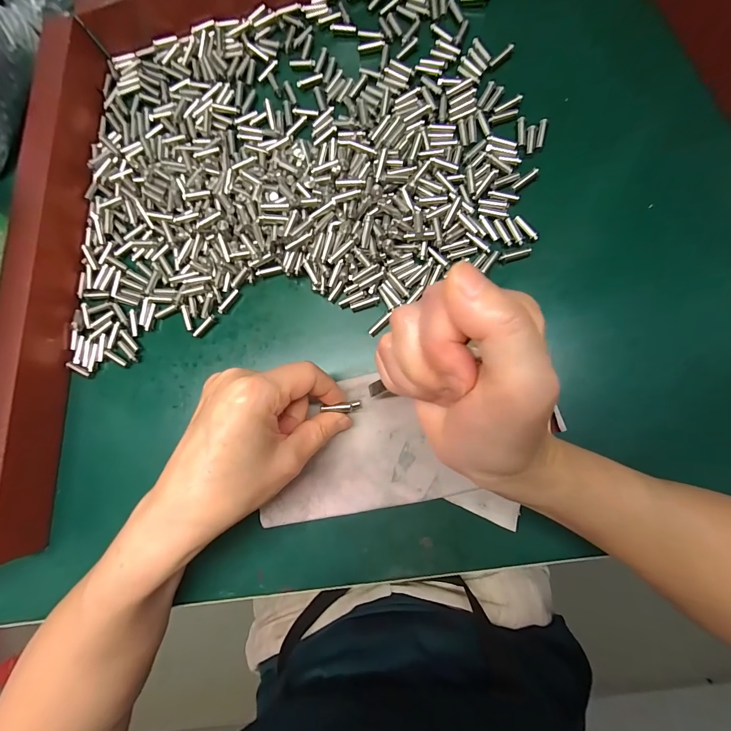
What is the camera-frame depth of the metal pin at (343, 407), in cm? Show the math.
Opposite edges: (319, 411), (361, 406)
True span across the view ≈ 2.7 cm
Span in pixels = √((361 − 319)² + (411 − 406)²) = 42 px
Focal length ≈ 350 px
Depth = focal length × true span / span in pixels = 350 × 2.7 / 42 = 22.5 cm
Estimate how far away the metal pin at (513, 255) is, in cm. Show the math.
Opposite edges: (498, 260), (532, 250)
True span across the view ≈ 2.4 cm
Span in pixels = √((532 − 498)² + (260 − 250)²) = 35 px
Depth = focal length × true span / span in pixels = 350 × 2.4 / 35 = 24.0 cm
